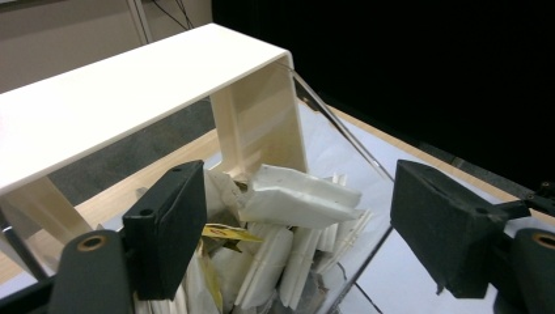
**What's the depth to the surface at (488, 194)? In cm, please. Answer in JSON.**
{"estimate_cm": 39.1}

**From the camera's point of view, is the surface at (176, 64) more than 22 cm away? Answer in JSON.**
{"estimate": false}

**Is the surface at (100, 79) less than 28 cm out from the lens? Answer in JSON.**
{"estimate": true}

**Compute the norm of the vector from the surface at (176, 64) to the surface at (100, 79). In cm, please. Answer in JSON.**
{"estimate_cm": 3.4}

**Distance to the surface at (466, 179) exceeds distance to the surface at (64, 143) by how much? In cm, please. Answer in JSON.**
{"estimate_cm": 32.3}

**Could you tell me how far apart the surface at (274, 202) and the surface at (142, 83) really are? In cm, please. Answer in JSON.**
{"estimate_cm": 7.9}

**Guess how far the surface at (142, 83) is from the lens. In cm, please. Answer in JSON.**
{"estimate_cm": 12.5}

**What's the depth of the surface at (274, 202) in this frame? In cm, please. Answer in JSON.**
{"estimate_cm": 10.7}

